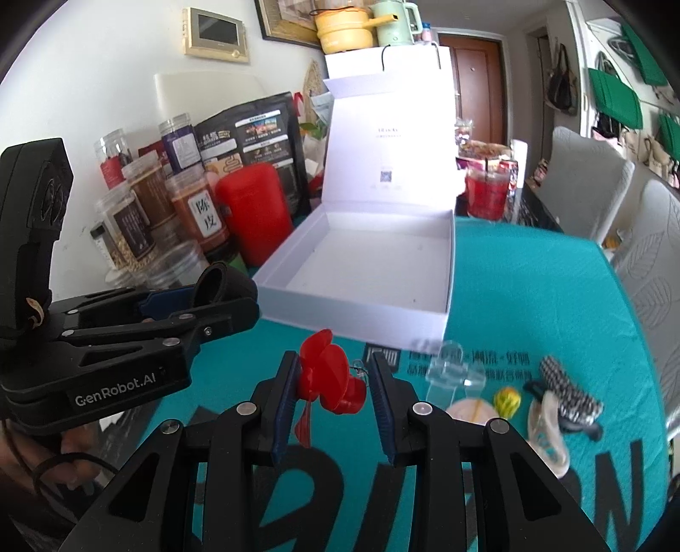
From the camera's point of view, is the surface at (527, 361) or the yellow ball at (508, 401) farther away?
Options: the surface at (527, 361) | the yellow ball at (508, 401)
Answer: the surface at (527, 361)
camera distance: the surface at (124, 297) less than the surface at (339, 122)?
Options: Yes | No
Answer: Yes
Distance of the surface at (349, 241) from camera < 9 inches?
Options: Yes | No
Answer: No
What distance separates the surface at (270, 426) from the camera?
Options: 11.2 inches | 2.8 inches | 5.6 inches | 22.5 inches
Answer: 2.8 inches
